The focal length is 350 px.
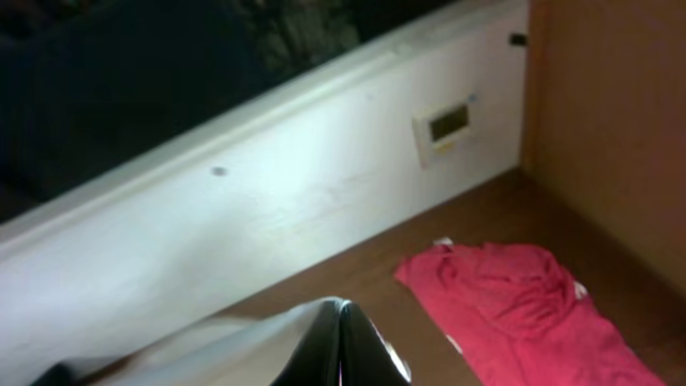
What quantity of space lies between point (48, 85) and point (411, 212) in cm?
69.3

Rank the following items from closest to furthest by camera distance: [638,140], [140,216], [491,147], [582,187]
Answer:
[638,140]
[140,216]
[582,187]
[491,147]

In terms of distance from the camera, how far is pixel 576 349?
1.724 ft

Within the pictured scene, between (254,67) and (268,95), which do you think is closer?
(268,95)

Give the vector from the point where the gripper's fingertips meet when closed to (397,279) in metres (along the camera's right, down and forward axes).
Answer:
(0.116, 0.142, 0.610)

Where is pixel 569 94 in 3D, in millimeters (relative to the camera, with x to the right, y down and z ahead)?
(389, -164, 584)

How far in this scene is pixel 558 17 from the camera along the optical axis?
1.771ft

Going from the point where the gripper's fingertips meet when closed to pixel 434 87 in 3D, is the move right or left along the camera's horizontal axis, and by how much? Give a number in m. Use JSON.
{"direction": "right", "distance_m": 0.163}

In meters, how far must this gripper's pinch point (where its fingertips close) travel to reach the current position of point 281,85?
0.520

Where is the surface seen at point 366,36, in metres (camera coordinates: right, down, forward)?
(0.044, -0.259, 0.580)

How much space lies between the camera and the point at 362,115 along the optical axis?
58.8 cm

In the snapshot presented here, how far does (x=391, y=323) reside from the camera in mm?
649

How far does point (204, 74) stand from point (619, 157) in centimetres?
68.1

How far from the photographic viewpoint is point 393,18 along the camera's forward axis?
0.597 meters

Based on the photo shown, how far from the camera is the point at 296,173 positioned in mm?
626

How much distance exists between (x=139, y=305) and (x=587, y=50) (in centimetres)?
93.0

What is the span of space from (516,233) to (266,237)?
500 mm

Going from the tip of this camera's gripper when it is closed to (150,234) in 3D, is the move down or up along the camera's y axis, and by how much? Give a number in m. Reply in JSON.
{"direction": "down", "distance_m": 0.041}

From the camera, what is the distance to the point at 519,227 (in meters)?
0.695

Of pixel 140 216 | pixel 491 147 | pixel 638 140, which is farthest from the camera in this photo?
pixel 491 147

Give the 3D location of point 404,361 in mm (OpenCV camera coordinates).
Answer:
(111, 293, 596)

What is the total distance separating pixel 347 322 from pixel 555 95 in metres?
0.691

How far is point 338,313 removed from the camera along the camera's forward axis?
8.4 centimetres

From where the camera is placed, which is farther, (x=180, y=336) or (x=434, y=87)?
(x=180, y=336)

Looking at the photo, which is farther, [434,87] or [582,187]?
[582,187]

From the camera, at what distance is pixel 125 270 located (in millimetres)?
652

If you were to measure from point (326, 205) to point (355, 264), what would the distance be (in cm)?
15.6
